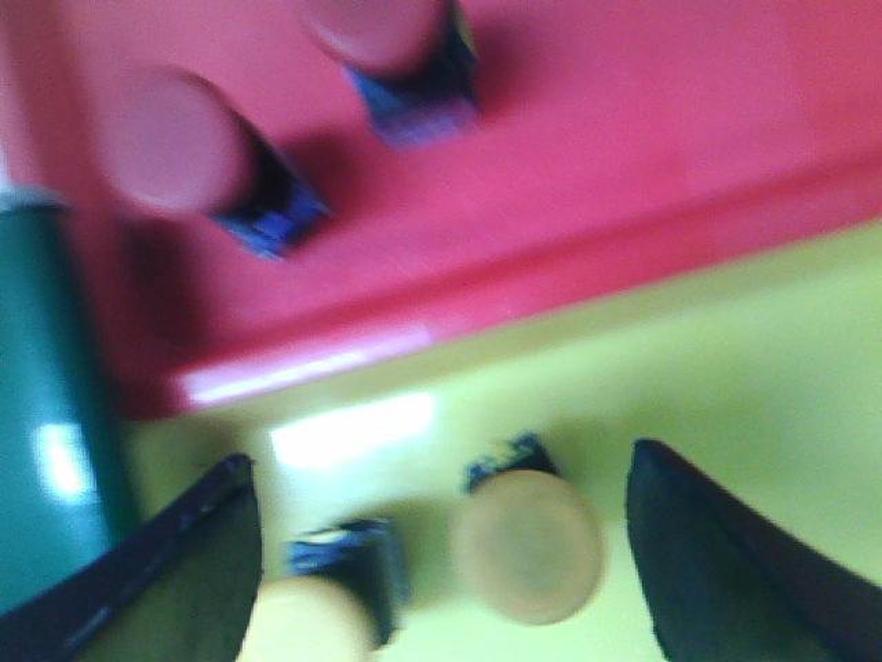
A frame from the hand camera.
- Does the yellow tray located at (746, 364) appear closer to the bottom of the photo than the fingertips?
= no
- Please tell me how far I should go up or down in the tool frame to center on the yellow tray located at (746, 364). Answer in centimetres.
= down 2.7
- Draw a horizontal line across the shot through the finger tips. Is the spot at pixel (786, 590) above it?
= no
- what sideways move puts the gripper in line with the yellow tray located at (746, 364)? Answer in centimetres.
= right 10.2
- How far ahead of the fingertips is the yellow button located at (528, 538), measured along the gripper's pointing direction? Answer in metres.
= 0.040
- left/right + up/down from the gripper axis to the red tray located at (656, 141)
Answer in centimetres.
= right 7.3 and up 4.4
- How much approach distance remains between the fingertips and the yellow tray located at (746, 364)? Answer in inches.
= 4.6
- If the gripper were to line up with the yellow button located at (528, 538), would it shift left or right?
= right
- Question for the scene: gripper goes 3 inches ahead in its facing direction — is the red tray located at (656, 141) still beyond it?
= yes
